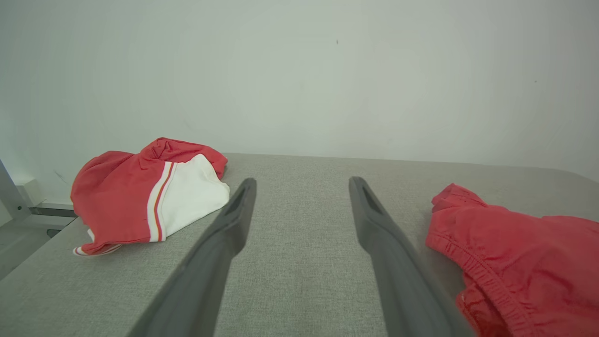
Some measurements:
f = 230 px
### From where this photo was taken, how far away is the surface at (250, 134)?
25.2 inches.

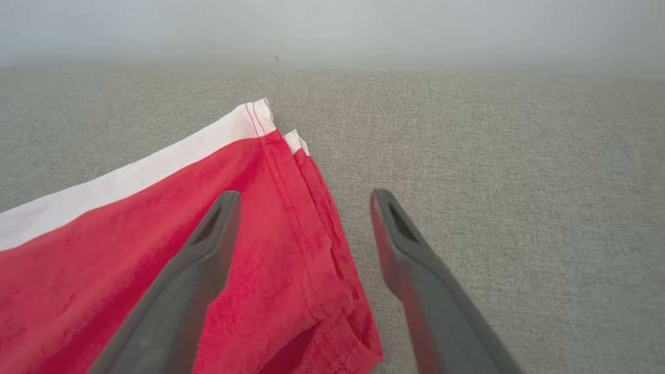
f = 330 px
### From where this photo was taken, how far away is the surface at (287, 46)?
16.1 inches.

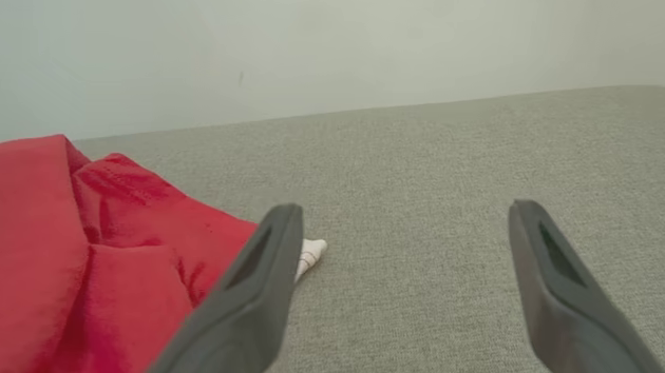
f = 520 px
### From where this photo was taken, how far away is the surface at (404, 139)?
16.1 inches.

